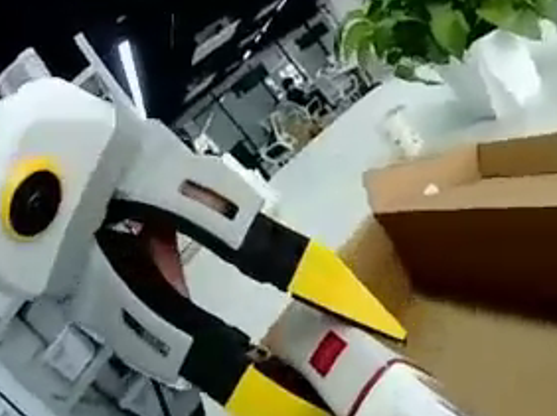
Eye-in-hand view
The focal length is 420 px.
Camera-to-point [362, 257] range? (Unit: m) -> 0.348
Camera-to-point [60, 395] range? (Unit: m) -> 1.927
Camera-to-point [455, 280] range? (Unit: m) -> 0.315
